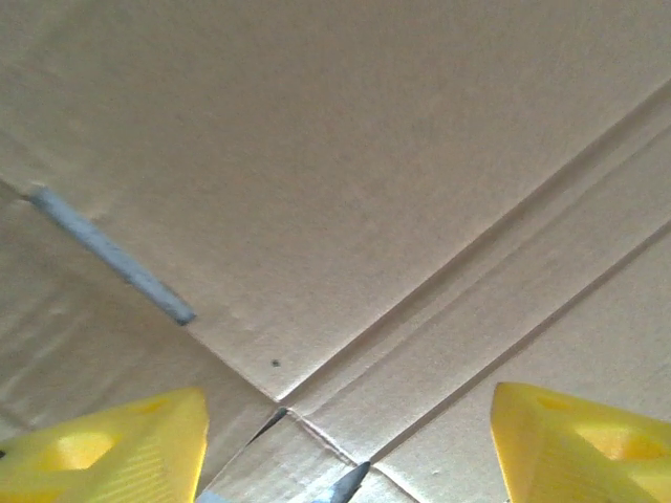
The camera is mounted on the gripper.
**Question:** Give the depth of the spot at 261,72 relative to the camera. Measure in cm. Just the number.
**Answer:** 11.7

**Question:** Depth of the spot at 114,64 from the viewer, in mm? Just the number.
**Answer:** 108

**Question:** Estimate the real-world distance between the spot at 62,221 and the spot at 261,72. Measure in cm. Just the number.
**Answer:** 7.2

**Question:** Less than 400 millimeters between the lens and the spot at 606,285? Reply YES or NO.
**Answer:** YES.

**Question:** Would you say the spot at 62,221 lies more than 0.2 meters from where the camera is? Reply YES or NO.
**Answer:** NO.

